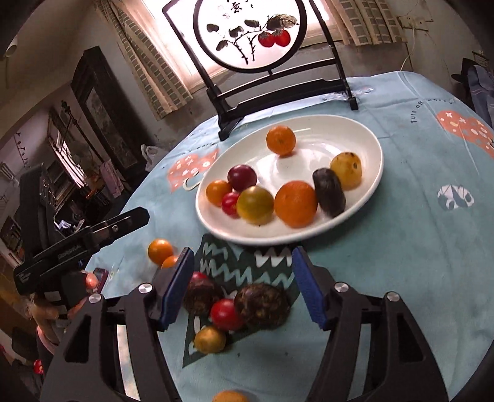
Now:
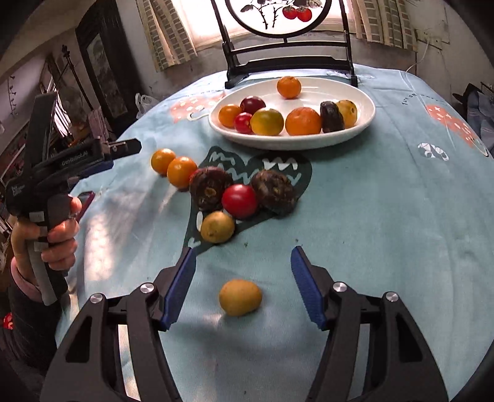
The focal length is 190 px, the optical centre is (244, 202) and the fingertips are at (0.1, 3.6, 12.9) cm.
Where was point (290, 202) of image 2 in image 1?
[277, 320]
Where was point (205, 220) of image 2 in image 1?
[196, 337]
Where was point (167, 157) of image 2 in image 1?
[162, 250]
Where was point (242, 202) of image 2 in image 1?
[229, 320]
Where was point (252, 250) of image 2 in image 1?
[244, 359]
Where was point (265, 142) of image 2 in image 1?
[252, 241]
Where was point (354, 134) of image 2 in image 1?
[358, 207]
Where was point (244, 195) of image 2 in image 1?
[229, 313]
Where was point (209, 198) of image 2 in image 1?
[200, 310]
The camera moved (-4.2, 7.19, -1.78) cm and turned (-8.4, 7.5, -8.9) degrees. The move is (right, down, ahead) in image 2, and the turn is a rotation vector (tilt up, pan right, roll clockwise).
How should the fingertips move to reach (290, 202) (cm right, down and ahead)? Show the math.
Match in image 1: (277, 320)
Lens distortion: too large to triangulate
Depth by eye ~ 15.2 cm
Right of the camera = (x - centre x) * depth / focal length = (290 - 244) * 15.2 / 190 = 3.7 cm
Down from the camera = (y - centre y) * depth / focal length = (202 - 202) * 15.2 / 190 = 0.0 cm
Offset = (right, down, depth) - fingertips = (3.7, 0.0, 15.2) - (0.1, 3.6, 12.9) = (3.6, -3.6, 2.3) cm
Between the fingers? no
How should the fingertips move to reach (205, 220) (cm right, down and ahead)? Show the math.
Match in image 1: (196, 337)
Lens distortion: too large to triangulate
Depth by eye ~ 15.4 cm
Right of the camera = (x - centre x) * depth / focal length = (205 - 244) * 15.4 / 190 = -3.2 cm
Down from the camera = (y - centre y) * depth / focal length = (220 - 202) * 15.4 / 190 = 1.5 cm
Offset = (right, down, depth) - fingertips = (-3.2, 1.5, 15.4) - (0.1, 3.6, 12.9) = (-3.3, -2.1, 2.5) cm
Between the fingers? no
